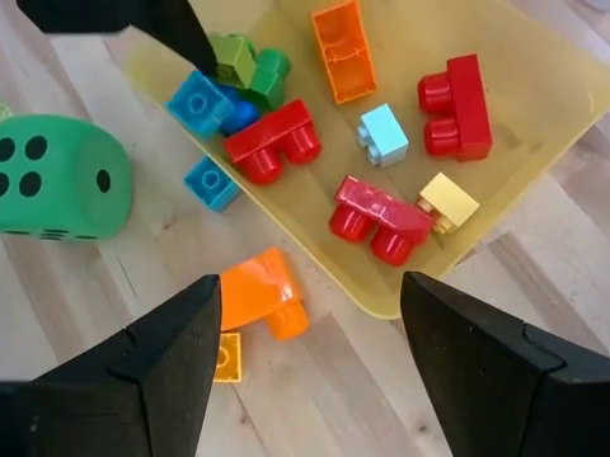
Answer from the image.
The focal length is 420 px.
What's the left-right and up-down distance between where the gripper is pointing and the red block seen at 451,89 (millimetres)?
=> right 99 mm / up 45 mm
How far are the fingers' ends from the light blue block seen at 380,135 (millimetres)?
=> 190 mm
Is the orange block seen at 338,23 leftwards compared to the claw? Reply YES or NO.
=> NO
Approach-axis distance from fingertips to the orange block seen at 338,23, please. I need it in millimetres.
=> 212 mm
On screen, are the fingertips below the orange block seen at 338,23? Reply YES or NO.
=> YES
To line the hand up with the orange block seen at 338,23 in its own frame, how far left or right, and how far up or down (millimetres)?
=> right 27 mm / up 86 mm
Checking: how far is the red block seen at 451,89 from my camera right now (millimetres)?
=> 269 mm
